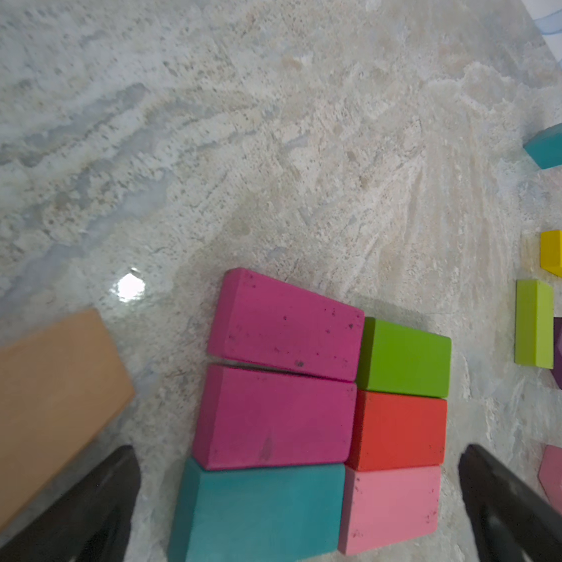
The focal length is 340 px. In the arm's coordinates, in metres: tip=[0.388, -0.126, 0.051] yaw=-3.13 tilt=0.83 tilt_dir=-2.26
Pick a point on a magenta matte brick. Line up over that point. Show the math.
Magenta matte brick: pixel (284, 327)
Spot straight below the gripper: (262, 434)
Error right in the image: about 0.007 m
Error up in the image: about 0.033 m
Image right, in the arm's axes = (cos(yaw), sin(yaw)) = (cos(-3.13), sin(-3.13)) = (-1.000, -0.012)
Image up, in the arm's axes = (-sin(yaw), cos(yaw)) = (0.012, -1.000)
Move = error right * image right + error up * image up = 0.007 * (-1.000, -0.012) + 0.033 * (0.012, -1.000) = (-0.007, -0.033) m
Target = tip + move = (0.388, -0.126) + (-0.007, -0.033) = (0.381, -0.159) m
Distance to move = sqrt((-0.007)^2 + (-0.033)^2) = 0.034 m
Lined up to begin with (within 0.02 m)? 0.034 >= 0.02, so no
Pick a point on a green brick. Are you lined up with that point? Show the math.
Green brick: pixel (404, 356)
Spot straight below the gripper: (262, 434)
Error right in the image: about 0.073 m
Error up in the image: about 0.018 m
Image right, in the arm's axes = (cos(yaw), sin(yaw)) = (cos(-3.13), sin(-3.13)) = (-1.000, -0.012)
Image up, in the arm's axes = (-sin(yaw), cos(yaw)) = (0.012, -1.000)
Move = error right * image right + error up * image up = 0.073 * (-1.000, -0.012) + 0.018 * (0.012, -1.000) = (-0.073, -0.019) m
Target = tip + move = (0.388, -0.126) + (-0.073, -0.019) = (0.315, -0.145) m
Distance to move = sqrt((-0.073)^2 + (-0.019)^2) = 0.075 m
Lined up (within 0.02 m)? 0.075 >= 0.02, so no
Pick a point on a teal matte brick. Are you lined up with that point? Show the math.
Teal matte brick: pixel (554, 147)
Spot straight below the gripper: (262, 434)
Error right in the image: about 0.264 m
Error up in the image: about 0.163 m
Image right, in the arm's axes = (cos(yaw), sin(yaw)) = (cos(-3.13), sin(-3.13)) = (-1.000, -0.012)
Image up, in the arm's axes = (-sin(yaw), cos(yaw)) = (0.012, -1.000)
Move = error right * image right + error up * image up = 0.264 * (-1.000, -0.012) + 0.163 * (0.012, -1.000) = (-0.262, -0.166) m
Target = tip + move = (0.388, -0.126) + (-0.262, -0.166) = (0.126, -0.292) m
Distance to move = sqrt((-0.262)^2 + (-0.166)^2) = 0.310 m
Lined up (within 0.02 m)? 0.310 >= 0.02, so no
